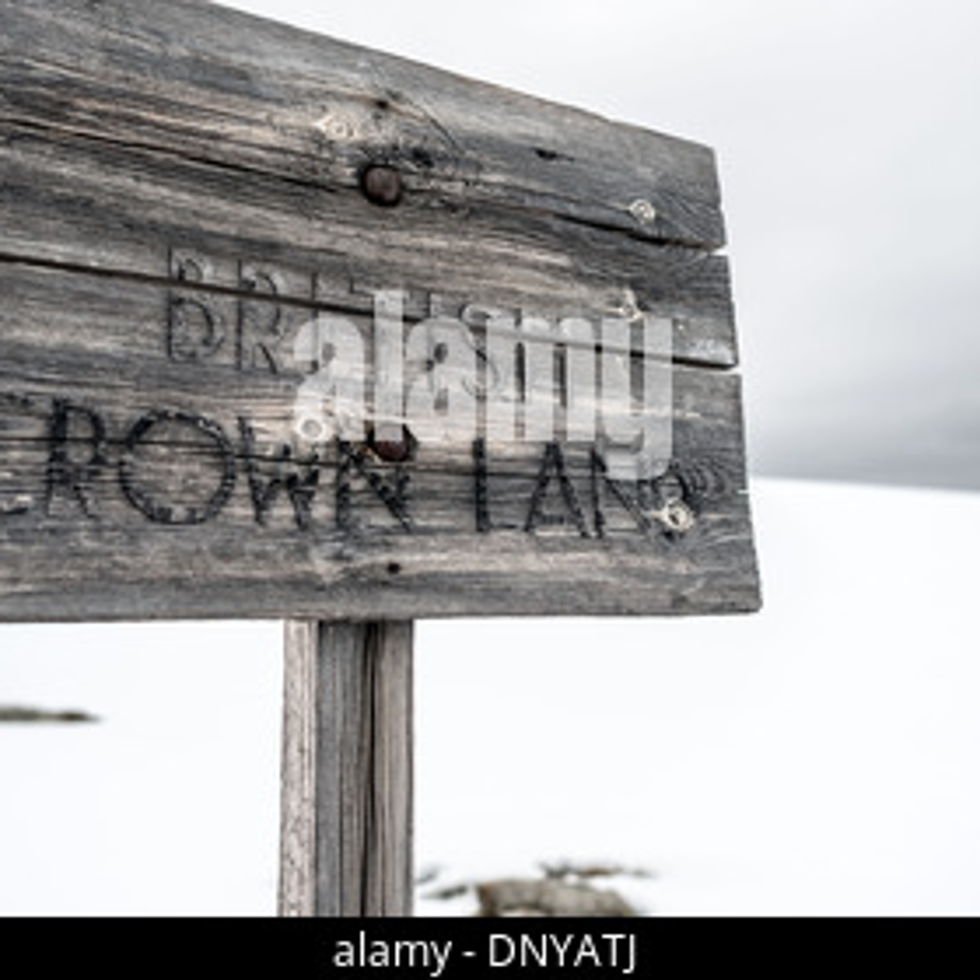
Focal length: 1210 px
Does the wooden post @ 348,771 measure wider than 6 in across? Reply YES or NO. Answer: NO
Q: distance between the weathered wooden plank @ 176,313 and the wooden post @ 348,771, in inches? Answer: 12.0 in
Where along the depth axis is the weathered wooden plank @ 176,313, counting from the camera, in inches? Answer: 28.0 in
